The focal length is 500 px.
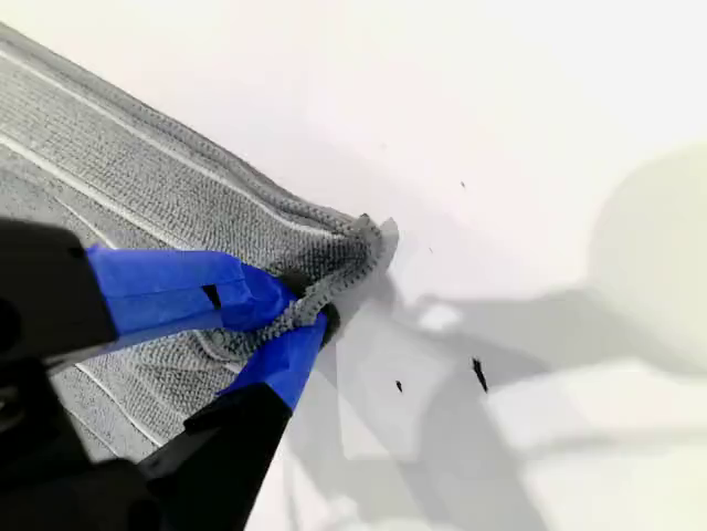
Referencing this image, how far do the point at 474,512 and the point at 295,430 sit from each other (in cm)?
6.3

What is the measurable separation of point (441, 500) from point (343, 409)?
0.135 ft

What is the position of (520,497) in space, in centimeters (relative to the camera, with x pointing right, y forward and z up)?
(4.8, 14.8, -6.8)

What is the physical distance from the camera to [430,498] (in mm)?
159

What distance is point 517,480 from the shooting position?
0.15 metres

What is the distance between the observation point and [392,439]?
157mm

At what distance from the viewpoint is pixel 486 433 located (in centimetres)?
14.7

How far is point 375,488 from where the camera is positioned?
16.4 cm

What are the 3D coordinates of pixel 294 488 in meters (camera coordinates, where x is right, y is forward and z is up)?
(-0.022, 0.177, -0.078)

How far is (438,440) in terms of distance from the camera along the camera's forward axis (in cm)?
15.2

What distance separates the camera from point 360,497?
0.17 meters

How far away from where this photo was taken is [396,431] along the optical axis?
15.7cm

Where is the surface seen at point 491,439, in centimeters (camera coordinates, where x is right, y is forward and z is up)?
(3.9, 14.8, -5.1)

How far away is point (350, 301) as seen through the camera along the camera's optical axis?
149mm

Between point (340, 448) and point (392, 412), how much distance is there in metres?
0.02
